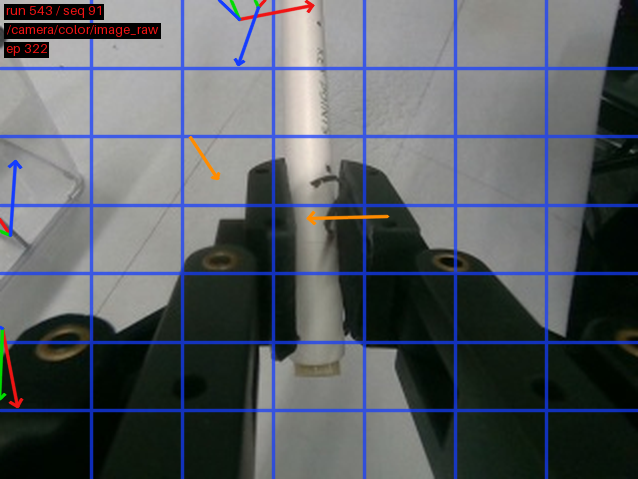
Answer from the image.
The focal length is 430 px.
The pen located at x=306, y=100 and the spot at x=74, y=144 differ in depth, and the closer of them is the pen located at x=306, y=100.
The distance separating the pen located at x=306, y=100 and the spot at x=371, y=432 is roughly 14.0 cm.
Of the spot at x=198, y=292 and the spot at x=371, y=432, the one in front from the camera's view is the spot at x=198, y=292.
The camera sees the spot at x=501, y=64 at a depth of 29.0 cm.
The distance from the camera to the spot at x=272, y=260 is 7.9 cm.
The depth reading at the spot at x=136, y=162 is 21.2 cm.
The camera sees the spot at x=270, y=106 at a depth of 24.2 cm.
